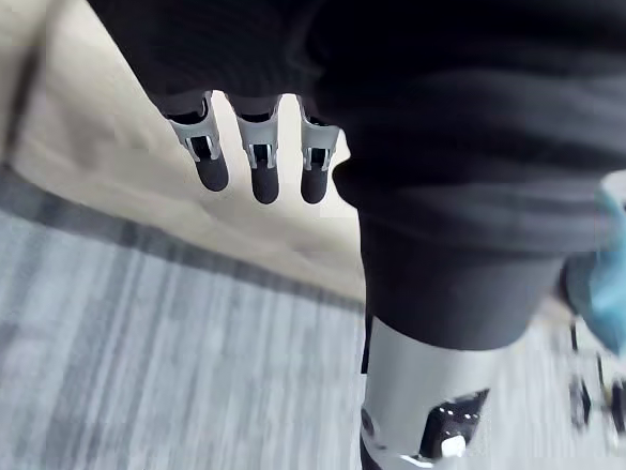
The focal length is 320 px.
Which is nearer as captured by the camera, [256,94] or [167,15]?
[167,15]

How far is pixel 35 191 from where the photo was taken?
51.7cm

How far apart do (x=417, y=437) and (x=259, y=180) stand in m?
0.153

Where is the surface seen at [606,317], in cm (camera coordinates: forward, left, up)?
(93.5, -89.6, -25.2)

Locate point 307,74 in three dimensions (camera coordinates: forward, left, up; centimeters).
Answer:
(6.2, 0.1, 3.0)

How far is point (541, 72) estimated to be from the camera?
41 millimetres

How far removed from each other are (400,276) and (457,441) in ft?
0.145

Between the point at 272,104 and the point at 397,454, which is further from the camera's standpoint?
the point at 272,104

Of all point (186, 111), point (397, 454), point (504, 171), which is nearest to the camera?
point (504, 171)

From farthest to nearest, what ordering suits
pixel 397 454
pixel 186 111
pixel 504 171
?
pixel 186 111 → pixel 397 454 → pixel 504 171

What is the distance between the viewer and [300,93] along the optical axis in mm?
71

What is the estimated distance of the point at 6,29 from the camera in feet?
0.824

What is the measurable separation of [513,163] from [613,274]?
1.216m

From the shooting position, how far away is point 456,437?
6.7cm

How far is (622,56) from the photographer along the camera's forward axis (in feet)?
0.133

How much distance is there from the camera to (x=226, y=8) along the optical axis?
0.056m

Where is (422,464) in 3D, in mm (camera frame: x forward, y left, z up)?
(71, -25, -52)

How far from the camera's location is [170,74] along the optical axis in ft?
0.266

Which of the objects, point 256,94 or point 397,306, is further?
point 256,94

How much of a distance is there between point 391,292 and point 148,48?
0.246 feet

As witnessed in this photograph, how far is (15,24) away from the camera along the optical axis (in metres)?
0.248
